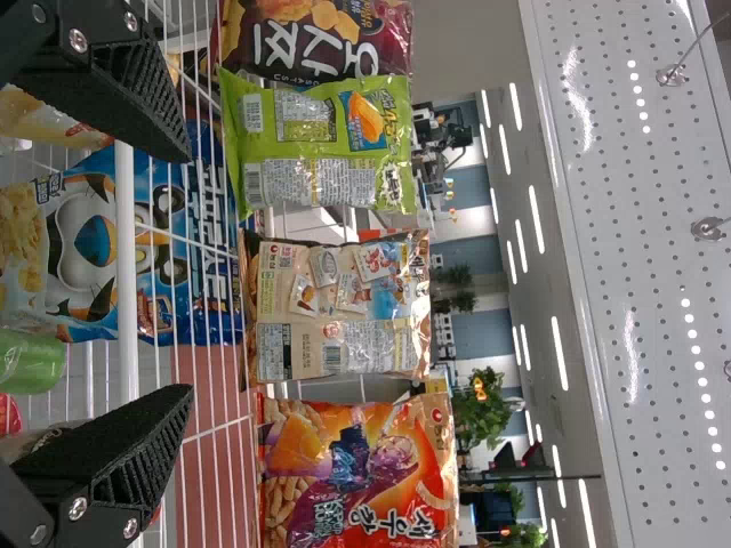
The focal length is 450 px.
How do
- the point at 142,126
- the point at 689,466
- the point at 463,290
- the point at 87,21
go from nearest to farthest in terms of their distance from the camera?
the point at 87,21, the point at 142,126, the point at 689,466, the point at 463,290

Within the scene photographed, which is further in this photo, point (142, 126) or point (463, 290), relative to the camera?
point (463, 290)

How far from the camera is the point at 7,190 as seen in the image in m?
0.50

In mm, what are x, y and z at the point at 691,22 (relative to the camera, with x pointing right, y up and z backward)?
(357, 278, -496)

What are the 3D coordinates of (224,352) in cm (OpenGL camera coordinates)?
(-16.7, -9.3, -51.4)

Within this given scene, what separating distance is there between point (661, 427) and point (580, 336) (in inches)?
4.56

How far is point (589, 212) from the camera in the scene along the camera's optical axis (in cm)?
49.0

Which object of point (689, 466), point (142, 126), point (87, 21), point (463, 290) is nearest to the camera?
point (87, 21)

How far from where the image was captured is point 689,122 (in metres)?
0.48

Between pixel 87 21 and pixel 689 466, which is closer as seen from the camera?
pixel 87 21

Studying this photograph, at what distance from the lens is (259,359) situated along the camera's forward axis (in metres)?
0.46

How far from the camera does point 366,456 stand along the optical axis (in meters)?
0.46

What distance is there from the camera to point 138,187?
499 millimetres

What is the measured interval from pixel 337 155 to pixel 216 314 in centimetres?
22.4

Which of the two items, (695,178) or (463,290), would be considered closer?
(695,178)

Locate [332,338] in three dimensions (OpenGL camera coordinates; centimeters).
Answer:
(-3.8, -6.8, -45.8)

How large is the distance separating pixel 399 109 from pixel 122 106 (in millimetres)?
449

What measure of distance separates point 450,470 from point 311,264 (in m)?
0.26

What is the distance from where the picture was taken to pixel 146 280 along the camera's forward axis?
493mm

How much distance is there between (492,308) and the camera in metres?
7.31

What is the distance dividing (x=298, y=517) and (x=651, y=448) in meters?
0.35

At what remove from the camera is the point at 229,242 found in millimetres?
527

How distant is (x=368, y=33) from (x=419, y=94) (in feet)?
6.27
